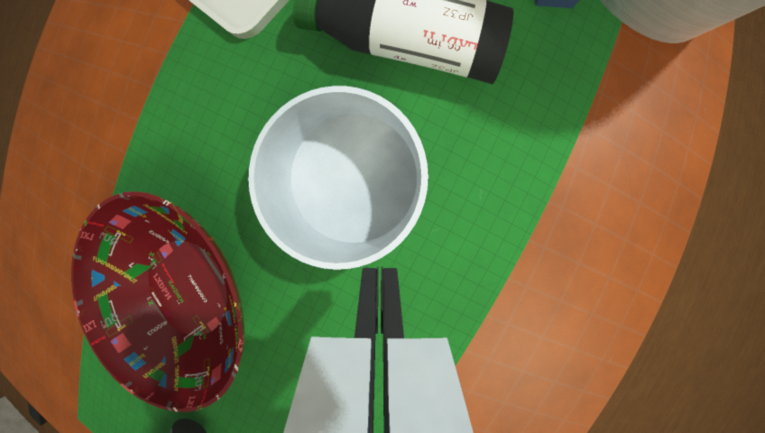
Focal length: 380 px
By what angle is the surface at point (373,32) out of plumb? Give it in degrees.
43

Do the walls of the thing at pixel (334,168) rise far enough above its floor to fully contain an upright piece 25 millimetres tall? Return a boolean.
True

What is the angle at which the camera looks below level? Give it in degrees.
83

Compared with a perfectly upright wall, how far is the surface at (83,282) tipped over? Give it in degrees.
23

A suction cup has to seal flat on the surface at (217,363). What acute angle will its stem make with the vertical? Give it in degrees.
55

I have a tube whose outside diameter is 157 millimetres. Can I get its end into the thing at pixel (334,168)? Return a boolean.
False

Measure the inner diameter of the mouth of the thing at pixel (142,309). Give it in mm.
136

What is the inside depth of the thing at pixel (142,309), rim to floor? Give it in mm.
50

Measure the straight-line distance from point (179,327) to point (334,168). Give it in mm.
165

